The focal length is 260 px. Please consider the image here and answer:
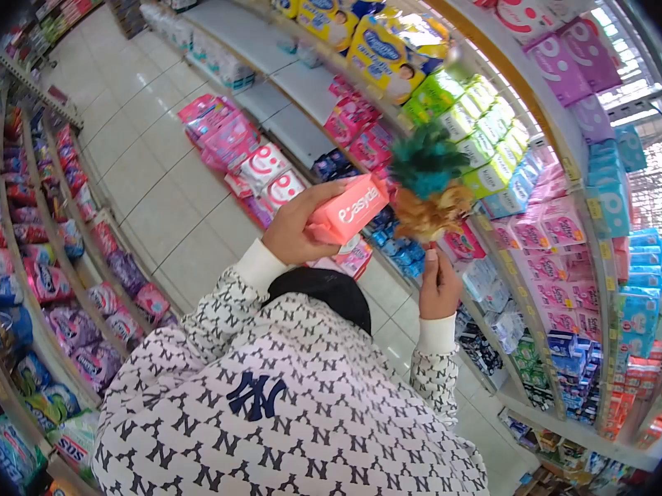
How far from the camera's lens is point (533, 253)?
0.606 meters

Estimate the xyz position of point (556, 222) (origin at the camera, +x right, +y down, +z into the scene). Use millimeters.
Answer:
(508, -59, 403)

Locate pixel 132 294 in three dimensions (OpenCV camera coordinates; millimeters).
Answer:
(-856, 199, 837)

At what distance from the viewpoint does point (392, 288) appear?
1373mm

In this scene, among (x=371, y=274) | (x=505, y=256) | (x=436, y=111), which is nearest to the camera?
(x=436, y=111)

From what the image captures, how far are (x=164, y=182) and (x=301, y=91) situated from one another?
85.5 centimetres

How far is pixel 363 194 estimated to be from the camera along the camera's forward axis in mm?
333

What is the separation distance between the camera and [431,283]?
1.139 feet

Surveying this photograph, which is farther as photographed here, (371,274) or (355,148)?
(371,274)

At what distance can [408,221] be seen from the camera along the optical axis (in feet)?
1.089

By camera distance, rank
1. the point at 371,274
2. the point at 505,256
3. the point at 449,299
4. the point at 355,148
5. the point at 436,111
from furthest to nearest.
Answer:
the point at 371,274
the point at 355,148
the point at 505,256
the point at 436,111
the point at 449,299

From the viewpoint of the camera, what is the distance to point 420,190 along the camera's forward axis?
1.000ft

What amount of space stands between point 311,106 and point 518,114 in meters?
0.787

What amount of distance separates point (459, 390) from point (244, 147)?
201.5cm

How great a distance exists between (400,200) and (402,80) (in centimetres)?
37.5

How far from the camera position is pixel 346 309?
48.6 cm

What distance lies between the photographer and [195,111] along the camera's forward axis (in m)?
0.840

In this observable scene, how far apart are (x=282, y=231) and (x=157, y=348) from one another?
227 mm

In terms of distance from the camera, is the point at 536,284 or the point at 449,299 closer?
the point at 449,299

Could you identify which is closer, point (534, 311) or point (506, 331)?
point (534, 311)

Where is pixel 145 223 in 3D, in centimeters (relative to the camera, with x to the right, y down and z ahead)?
(-101.3, -14.0, 111.5)

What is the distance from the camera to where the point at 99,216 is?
87.0cm

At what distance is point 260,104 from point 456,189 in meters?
1.269
